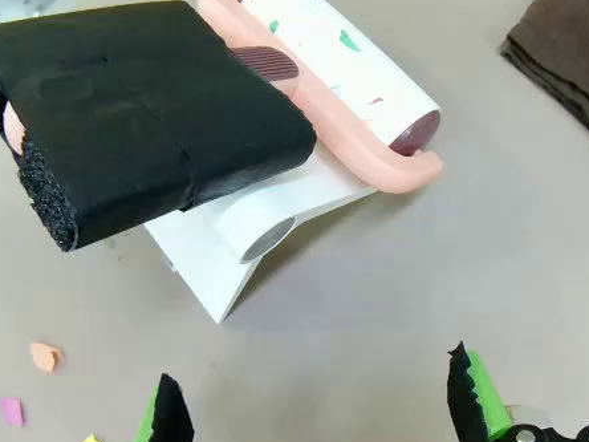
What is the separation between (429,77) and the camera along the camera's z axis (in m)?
0.25

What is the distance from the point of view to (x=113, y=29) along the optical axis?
0.14 metres

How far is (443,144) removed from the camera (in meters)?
0.24

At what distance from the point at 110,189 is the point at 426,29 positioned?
21.8cm

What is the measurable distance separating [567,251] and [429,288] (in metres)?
0.08

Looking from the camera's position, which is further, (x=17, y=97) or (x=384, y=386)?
(x=384, y=386)

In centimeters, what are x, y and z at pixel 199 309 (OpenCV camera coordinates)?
(-5.0, 4.7, 24.7)

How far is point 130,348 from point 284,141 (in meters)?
0.17

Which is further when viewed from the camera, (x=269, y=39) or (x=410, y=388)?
(x=410, y=388)

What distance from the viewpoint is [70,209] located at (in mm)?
95

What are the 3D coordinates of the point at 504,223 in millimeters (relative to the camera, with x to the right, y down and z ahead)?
(108, 0, 231)

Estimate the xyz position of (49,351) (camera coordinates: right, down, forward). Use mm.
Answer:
(-148, 77, 256)

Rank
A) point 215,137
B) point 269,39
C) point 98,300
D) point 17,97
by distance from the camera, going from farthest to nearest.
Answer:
point 98,300, point 269,39, point 215,137, point 17,97

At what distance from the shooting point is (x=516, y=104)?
0.787ft

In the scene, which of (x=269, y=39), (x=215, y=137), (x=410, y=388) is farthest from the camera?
(x=410, y=388)

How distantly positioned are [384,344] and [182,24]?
172 millimetres

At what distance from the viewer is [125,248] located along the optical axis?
259mm

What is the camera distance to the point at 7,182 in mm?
281

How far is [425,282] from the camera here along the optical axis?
232 millimetres

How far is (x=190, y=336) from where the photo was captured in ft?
0.81

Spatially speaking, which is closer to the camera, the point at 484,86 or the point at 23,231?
the point at 484,86

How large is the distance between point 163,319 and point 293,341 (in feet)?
0.24

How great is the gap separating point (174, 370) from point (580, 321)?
21.8 cm
